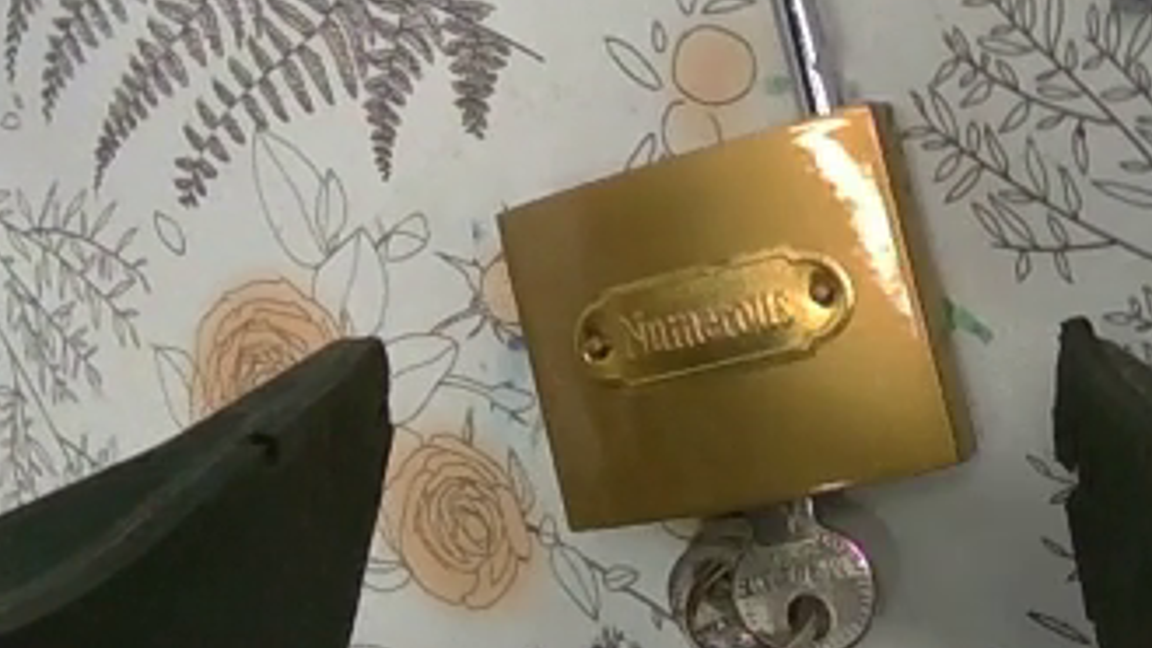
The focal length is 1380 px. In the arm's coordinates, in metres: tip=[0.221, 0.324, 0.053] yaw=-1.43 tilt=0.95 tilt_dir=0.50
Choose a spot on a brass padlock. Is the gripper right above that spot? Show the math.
Brass padlock: at (737, 324)
Where the gripper would land: (795, 354)
Offset right in the image ≈ -0.007 m
Offset up in the image ≈ 0.004 m
Image right, in the arm's axes = (cos(yaw), sin(yaw)) = (cos(-1.43), sin(-1.43)) = (0.140, -0.990)
Image up, in the arm's axes = (-sin(yaw), cos(yaw)) = (0.990, 0.140)
Move = offset right · image right + offset up · image up = -0.007 · (0.140, -0.990) + 0.004 · (0.990, 0.140) = (0.003, 0.007) m
Target = tip + move = (0.221, 0.324) + (0.003, 0.007) = (0.224, 0.331) m
Length of the move = √(0.003² + 0.007²) = 0.008 m
Lined up (within 0.02 m)? 0.008 < 0.02, so yes
